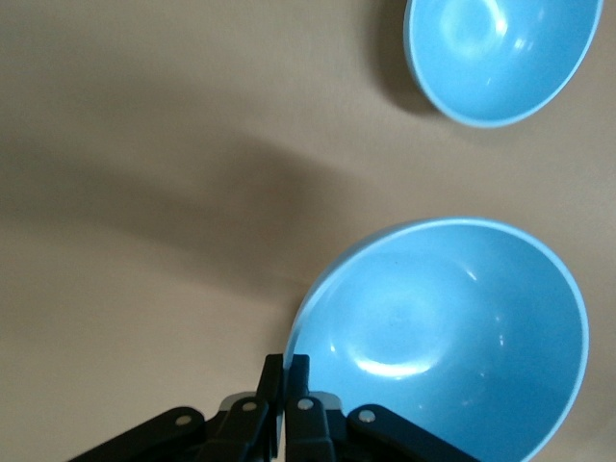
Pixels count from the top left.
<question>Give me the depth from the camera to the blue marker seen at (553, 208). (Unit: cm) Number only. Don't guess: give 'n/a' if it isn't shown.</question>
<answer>n/a</answer>
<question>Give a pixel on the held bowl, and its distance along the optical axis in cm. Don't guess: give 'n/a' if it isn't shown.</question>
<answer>(443, 337), 19.7 centimetres</answer>
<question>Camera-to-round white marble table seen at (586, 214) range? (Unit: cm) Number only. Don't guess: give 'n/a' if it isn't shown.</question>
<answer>n/a</answer>
